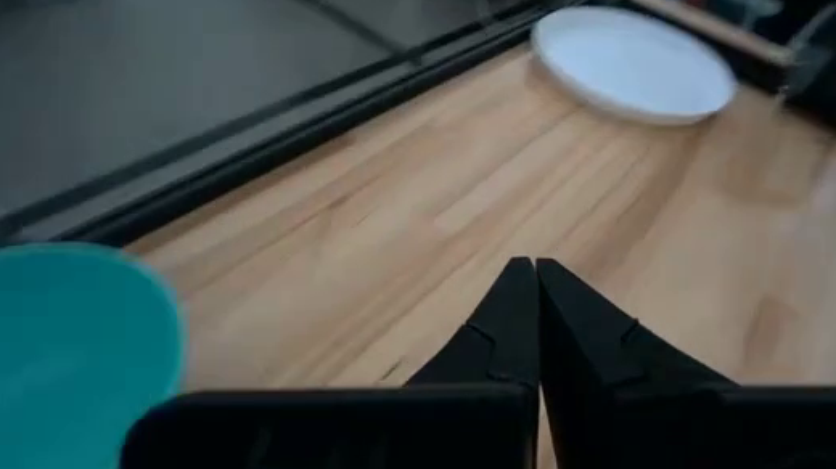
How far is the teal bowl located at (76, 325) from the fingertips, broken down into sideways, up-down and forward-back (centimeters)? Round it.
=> left by 25 cm, then down by 11 cm, then forward by 16 cm
